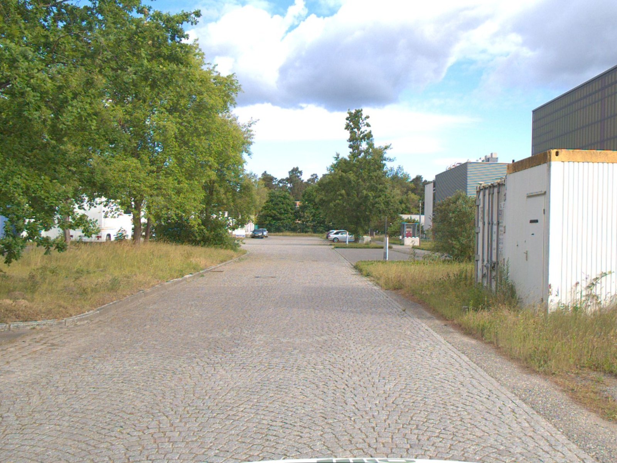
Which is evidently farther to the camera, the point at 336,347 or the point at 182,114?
the point at 182,114

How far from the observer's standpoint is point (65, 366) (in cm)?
703

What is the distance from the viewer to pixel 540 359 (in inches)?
282

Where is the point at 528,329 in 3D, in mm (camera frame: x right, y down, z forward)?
(2908, 1236, 8140)

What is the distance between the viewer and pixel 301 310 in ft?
38.6

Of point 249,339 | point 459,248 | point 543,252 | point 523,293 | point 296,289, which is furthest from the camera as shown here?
point 459,248

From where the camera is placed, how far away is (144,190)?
85.2 feet

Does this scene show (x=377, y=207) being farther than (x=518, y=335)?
Yes

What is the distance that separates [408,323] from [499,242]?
4035 millimetres

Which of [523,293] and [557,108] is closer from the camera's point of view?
[523,293]

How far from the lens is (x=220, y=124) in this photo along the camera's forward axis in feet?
98.5

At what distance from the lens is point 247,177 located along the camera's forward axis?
36.7 m

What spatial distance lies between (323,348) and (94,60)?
6215mm

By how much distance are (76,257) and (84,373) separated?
13071 mm

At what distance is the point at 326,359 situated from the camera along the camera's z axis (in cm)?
735

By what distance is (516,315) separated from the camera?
9074 millimetres

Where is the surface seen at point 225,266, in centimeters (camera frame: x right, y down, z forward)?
(-349, 140, 2629)

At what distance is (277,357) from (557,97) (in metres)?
40.2

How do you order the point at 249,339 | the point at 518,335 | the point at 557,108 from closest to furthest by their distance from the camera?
the point at 518,335, the point at 249,339, the point at 557,108

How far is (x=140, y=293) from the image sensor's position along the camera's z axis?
46.8 feet

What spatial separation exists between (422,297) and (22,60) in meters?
9.02

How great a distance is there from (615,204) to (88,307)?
928 cm

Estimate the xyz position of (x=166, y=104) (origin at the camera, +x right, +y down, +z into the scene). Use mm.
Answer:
(-6259, -5310, 27625)
